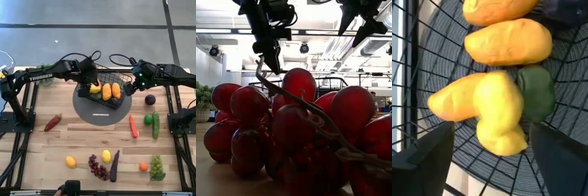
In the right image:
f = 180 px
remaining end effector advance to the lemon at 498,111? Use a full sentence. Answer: The forward offset of the lemon at 498,111 from the gripper's fingertips along the gripper's axis is 7.4 cm.
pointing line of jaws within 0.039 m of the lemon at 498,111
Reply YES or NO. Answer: YES.
